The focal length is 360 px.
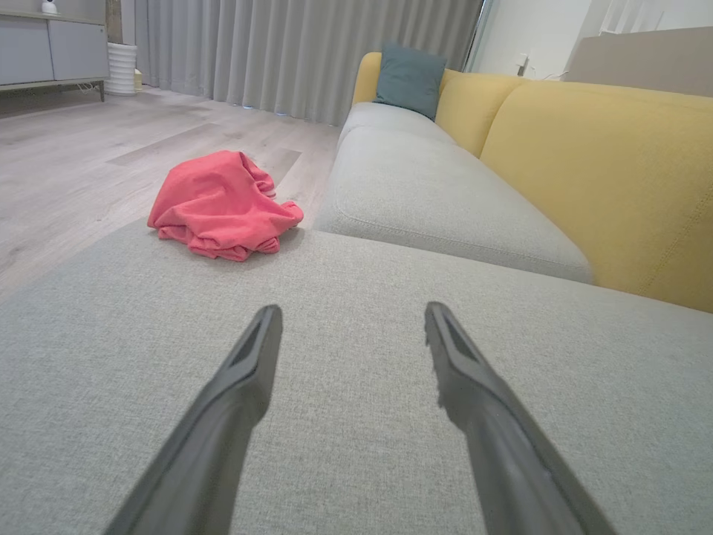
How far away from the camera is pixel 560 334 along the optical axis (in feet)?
1.183

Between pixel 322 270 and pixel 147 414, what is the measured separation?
0.219 m

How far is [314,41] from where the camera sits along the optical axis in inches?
129.46

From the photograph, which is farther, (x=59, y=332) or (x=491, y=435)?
(x=59, y=332)

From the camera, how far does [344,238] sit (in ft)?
1.651

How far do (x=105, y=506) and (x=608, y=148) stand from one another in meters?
1.029

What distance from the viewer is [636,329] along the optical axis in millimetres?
408

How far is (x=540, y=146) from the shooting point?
112.5cm

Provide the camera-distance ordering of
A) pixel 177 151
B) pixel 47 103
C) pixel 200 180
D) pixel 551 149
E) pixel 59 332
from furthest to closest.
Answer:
pixel 47 103 → pixel 177 151 → pixel 551 149 → pixel 200 180 → pixel 59 332

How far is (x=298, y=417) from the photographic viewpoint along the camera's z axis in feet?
0.745

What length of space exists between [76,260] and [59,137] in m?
1.903

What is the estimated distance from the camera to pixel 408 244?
0.675 m

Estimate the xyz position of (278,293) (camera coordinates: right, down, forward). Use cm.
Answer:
(-7.2, 2.5, 33.4)

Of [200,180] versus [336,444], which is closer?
[336,444]

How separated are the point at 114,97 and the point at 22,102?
70.7 cm

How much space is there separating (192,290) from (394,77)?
8.671 ft

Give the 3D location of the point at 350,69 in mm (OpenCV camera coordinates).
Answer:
(-58, -1814, 3386)

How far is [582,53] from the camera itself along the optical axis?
1566 mm

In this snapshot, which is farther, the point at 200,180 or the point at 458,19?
the point at 458,19

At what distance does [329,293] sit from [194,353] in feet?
0.441

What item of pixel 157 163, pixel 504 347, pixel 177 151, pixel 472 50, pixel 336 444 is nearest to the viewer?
pixel 336 444

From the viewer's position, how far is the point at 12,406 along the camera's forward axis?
0.200m

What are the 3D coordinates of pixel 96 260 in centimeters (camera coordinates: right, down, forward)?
(-25.3, -0.7, 34.6)
